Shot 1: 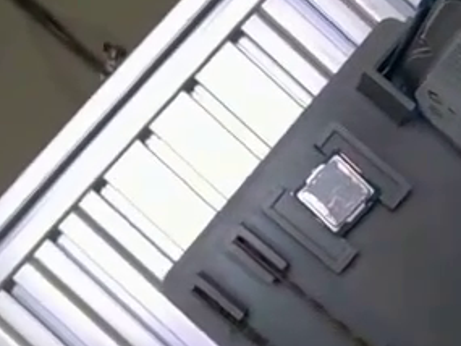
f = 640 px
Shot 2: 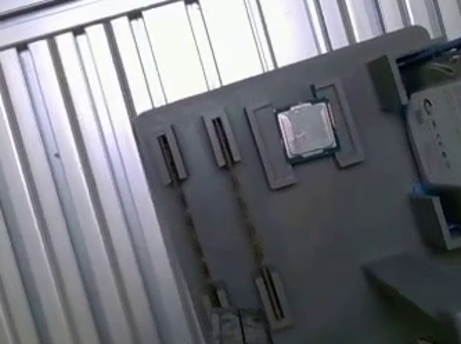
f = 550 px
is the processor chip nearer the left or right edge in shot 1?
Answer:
right
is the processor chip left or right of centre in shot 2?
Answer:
right
